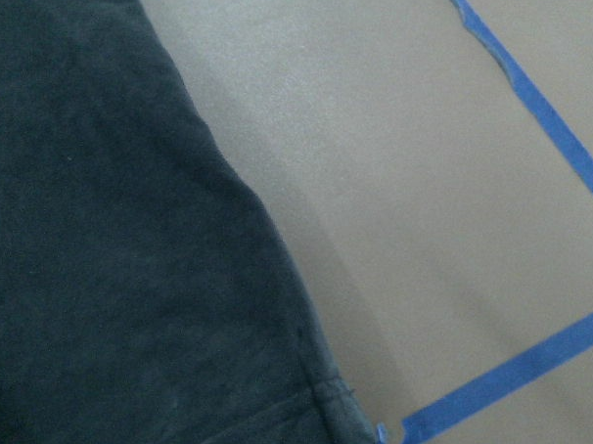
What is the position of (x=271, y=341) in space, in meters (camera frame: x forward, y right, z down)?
(0.173, -0.010, 0.046)

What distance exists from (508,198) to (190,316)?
0.140m

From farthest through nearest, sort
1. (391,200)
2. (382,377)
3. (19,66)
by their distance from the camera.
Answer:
(19,66), (391,200), (382,377)

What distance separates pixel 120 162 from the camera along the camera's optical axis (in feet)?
0.666

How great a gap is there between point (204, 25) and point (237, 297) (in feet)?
0.464

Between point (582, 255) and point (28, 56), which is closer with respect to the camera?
point (582, 255)

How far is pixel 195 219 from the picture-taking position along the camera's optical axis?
0.192 meters

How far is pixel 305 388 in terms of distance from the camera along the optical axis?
167 mm

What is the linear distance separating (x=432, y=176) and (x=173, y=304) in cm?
12.1

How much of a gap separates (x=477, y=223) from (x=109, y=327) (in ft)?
0.508

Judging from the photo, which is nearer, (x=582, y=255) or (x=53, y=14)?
(x=582, y=255)

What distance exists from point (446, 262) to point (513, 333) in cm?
3.6

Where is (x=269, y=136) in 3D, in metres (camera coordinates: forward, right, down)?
(0.208, -0.012, -0.039)

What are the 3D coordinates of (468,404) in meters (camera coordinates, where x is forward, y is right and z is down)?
(0.165, 0.063, 0.067)

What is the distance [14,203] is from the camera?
7.81 inches

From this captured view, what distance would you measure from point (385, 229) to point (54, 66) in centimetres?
17.4

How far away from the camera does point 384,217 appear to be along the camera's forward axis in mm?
191

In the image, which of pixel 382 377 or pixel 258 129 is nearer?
pixel 382 377

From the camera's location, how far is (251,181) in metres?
0.201

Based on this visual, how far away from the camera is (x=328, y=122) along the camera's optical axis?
208 millimetres

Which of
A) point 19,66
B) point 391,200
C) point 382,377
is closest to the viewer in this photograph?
point 382,377

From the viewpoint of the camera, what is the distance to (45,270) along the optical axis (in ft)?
0.620

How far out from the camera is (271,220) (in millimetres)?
187
